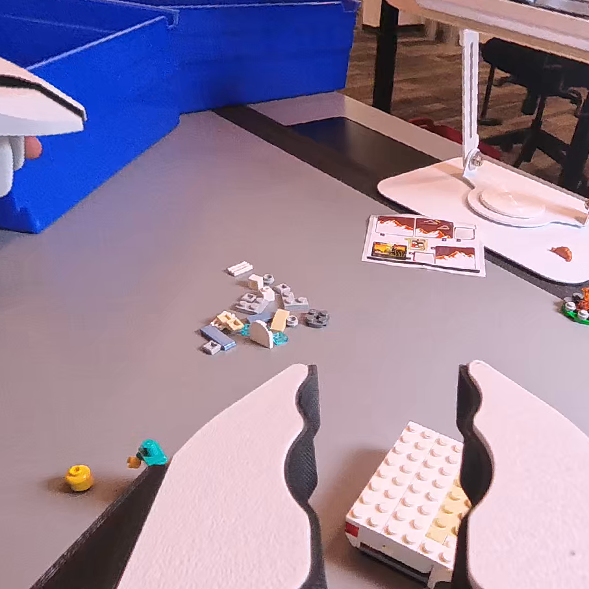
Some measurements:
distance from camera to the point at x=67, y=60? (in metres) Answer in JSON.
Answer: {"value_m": 0.443}
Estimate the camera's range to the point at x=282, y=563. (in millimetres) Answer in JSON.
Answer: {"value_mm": 70}
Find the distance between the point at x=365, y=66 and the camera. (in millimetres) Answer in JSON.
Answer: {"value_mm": 4204}
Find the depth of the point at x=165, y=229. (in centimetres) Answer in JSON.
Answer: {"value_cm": 45.5}
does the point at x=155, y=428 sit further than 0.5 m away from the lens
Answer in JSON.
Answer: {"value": false}
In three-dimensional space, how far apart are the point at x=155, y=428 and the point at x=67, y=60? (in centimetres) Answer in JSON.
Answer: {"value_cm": 29.0}
